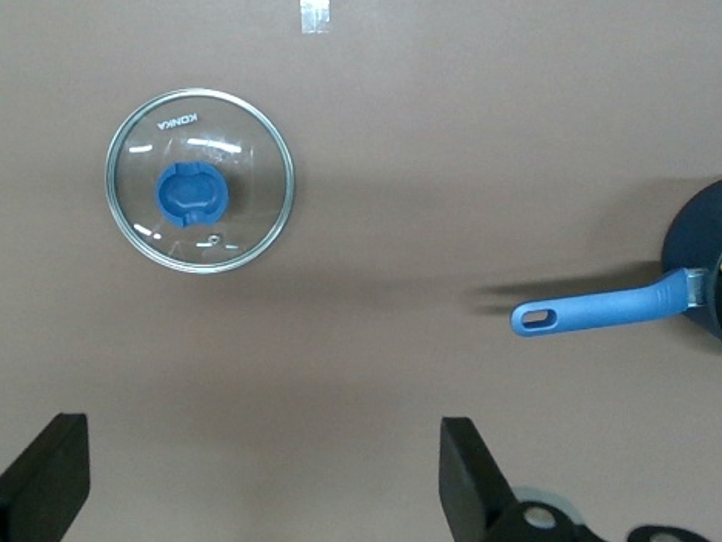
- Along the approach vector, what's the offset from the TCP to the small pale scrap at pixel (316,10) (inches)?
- 14.5 in.
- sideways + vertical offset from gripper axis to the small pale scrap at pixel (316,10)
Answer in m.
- 0.019 m to the right, 0.197 m up.
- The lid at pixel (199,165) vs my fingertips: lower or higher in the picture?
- Higher.
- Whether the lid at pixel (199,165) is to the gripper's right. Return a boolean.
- False
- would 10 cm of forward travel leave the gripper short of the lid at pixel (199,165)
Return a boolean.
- True
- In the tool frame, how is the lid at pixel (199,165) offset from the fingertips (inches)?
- 3.1 in to the left, 2.5 in up, 13.4 in forward.
